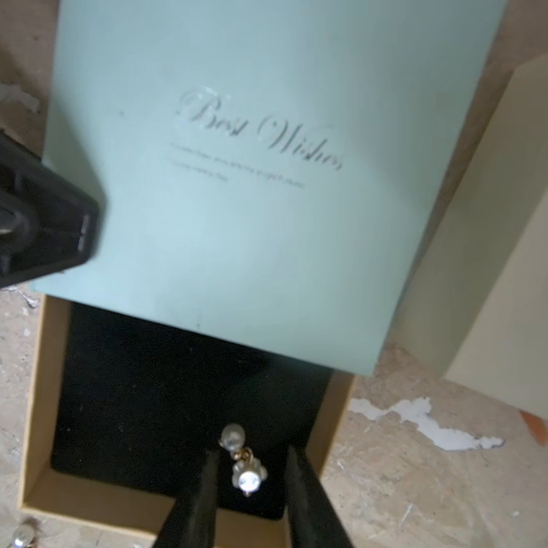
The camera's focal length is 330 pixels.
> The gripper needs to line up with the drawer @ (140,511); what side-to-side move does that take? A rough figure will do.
It's 0.04 metres left.
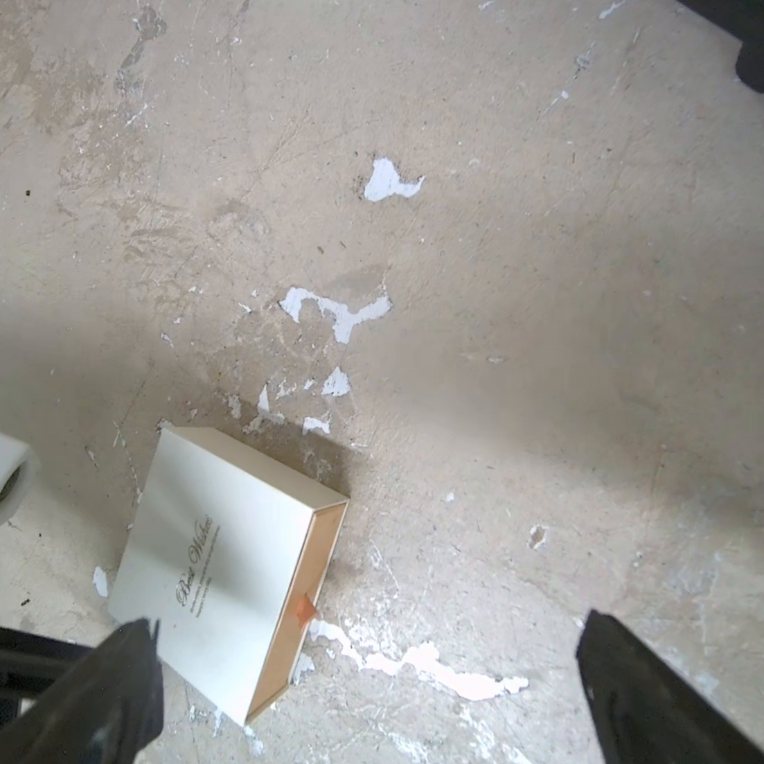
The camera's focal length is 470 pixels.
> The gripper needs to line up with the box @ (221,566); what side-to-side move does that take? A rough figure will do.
It's 0.06 metres left.
